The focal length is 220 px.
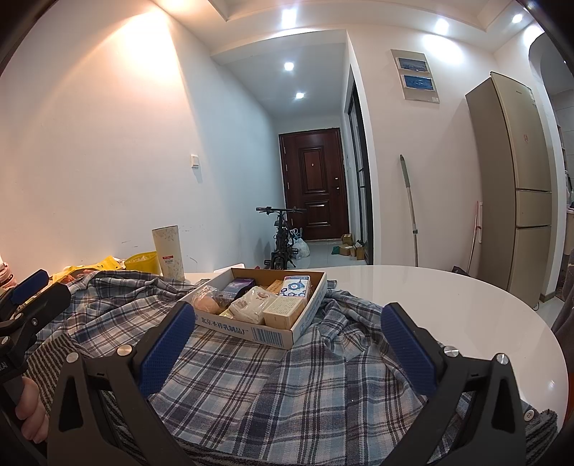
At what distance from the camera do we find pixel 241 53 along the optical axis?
58.98 inches

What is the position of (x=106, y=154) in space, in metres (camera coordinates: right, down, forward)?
(-0.809, -0.381, 0.686)

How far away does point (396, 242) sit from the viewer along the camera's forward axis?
1456 mm

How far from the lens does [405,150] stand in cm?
132.2

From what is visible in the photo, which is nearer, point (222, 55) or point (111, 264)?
point (111, 264)

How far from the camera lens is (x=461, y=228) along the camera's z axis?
132.1 centimetres

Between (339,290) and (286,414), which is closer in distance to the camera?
(286,414)

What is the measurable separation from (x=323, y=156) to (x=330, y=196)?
2.562 feet

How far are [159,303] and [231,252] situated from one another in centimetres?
153.3

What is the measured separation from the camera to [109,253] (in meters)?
0.736

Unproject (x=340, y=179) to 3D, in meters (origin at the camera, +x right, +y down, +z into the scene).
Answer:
(1.029, -1.144, 4.008)

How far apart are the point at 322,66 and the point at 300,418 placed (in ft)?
9.133

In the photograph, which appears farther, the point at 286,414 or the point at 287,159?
the point at 287,159

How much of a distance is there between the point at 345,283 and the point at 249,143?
2457mm

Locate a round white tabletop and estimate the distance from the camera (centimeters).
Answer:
[448,301], 33.2 centimeters

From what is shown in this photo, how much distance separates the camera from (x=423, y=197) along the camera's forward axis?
1.357m

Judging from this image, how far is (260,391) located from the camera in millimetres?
193

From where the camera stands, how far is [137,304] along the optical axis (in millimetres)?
410
